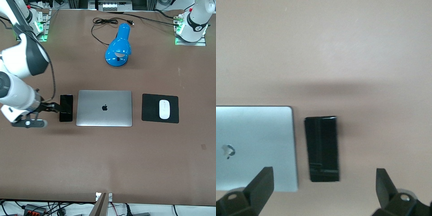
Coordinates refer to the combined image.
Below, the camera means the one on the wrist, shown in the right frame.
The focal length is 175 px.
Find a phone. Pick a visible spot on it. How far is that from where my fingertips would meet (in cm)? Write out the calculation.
Where the fingertips would meet: pixel (326, 171), depth ≈ 16.4 cm
Phone: pixel (322, 148), depth ≈ 39.5 cm
Ahead = object depth - fingertip depth = 39.5 - 16.4 = 23.1 cm
Right of the fingertips ≈ -2.5 cm
Down from the fingertips ≈ 3.1 cm
Straight-line distance = sqrt(ahead^2 + right^2 + down^2) = sqrt(23.1^2 + (-2.5)^2 + 3.1^2) = 23.4 cm
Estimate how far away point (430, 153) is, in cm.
39.7
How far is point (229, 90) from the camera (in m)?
0.378
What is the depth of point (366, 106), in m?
0.376
